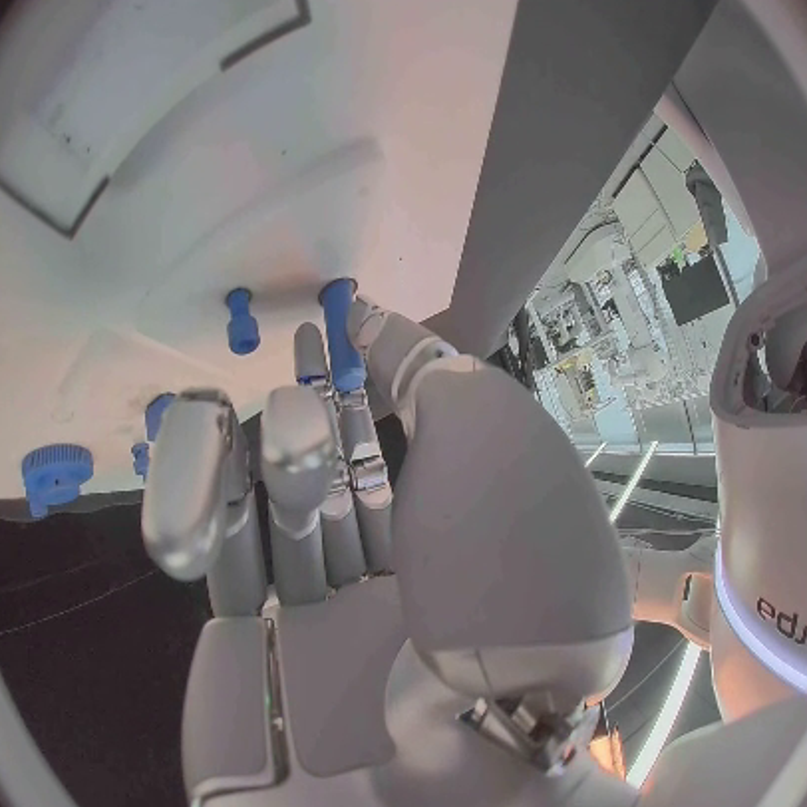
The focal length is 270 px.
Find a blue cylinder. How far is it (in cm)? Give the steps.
Position in the image: (243, 326)
Edge pixels: (235, 289), (246, 351)
Span in pixels = sqrt((246 - 235)^2 + (351 - 289)^2) = 63 px
Actual span: about 2.3 cm
Depth = focal length * actual span / span in pixels = 270 * 2.3 / 63 = 9.9 cm
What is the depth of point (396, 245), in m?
0.131
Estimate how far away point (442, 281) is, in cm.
19.2
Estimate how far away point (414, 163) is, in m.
0.090
